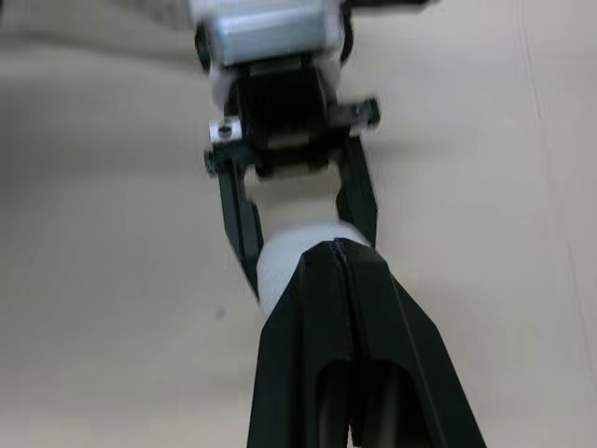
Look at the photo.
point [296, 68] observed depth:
15.2 cm
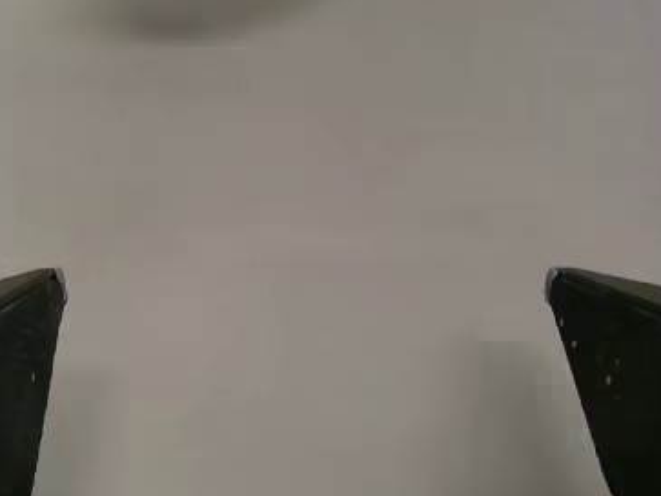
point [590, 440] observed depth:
10.5 cm
